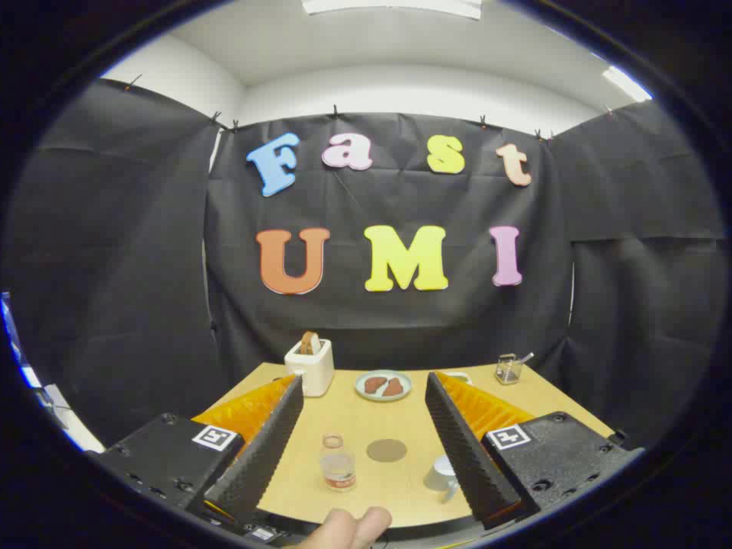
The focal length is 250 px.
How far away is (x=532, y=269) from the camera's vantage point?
0.981m

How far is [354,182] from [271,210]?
1.231 ft

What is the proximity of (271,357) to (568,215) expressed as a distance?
66.69 inches

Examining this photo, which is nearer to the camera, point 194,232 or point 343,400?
point 343,400

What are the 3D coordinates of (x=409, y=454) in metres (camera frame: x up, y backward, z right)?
(-0.460, -0.411, 0.099)

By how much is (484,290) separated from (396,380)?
0.555 m

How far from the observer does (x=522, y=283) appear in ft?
3.222

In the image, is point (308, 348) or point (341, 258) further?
point (341, 258)

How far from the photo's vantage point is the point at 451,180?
99.5 cm

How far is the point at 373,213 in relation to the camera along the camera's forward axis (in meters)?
0.995

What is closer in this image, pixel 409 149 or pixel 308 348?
pixel 308 348

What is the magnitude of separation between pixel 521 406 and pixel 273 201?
127.0cm

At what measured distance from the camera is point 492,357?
0.981 m

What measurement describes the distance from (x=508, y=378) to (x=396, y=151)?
1155 mm

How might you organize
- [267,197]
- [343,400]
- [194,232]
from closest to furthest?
[343,400] < [194,232] < [267,197]

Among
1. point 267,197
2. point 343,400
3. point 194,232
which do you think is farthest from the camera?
point 267,197

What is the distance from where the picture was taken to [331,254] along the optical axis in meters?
0.987

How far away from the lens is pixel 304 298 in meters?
0.980

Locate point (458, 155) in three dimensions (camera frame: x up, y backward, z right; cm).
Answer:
(64.3, -99.4, 43.4)

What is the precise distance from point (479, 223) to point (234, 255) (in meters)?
1.070

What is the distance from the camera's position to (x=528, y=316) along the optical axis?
3.214ft

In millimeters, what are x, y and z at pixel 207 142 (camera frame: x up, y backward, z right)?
(725, -837, -742)

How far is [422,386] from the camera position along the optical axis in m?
0.775
